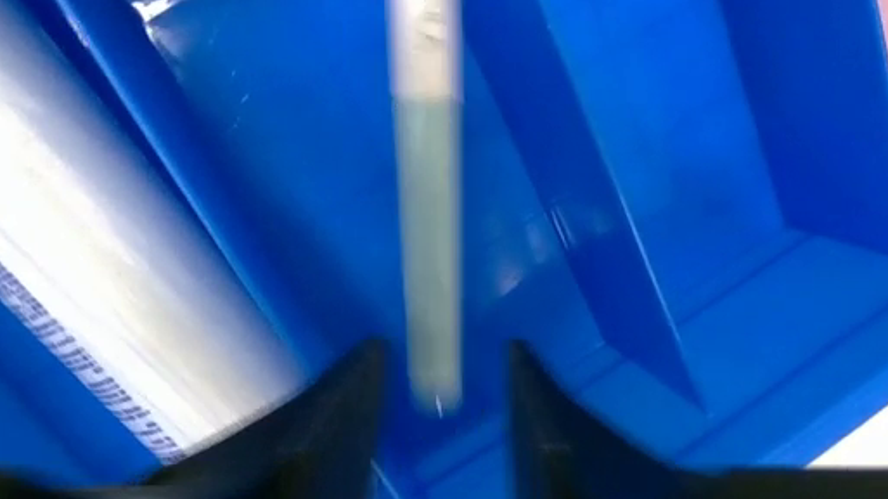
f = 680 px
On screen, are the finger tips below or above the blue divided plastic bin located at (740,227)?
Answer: below
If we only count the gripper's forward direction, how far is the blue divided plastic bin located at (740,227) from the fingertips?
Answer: about 3.4 in
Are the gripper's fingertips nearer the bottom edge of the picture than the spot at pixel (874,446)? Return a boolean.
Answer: false
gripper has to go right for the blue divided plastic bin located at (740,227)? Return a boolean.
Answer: true
